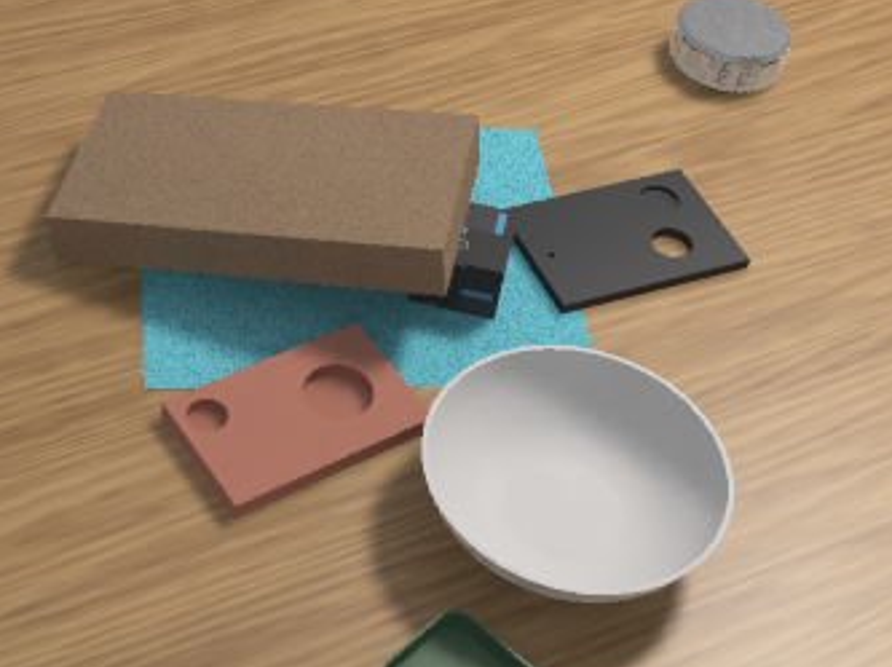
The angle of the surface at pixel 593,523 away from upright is 90 degrees.
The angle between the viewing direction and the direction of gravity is 43 degrees.
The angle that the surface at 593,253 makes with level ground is 0 degrees.
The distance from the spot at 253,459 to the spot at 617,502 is 21 centimeters.
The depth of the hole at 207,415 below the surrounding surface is 1 centimeter.
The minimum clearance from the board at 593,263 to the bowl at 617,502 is 8 centimeters.
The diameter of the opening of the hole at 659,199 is 3 centimeters.
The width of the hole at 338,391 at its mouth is 4 centimeters.
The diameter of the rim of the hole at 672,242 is 3 centimeters.
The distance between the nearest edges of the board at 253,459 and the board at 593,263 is 13 centimeters.
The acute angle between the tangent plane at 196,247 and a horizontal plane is 90 degrees.
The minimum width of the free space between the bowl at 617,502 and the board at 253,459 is 2 centimeters.
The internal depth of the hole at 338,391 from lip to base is 1 centimeter.
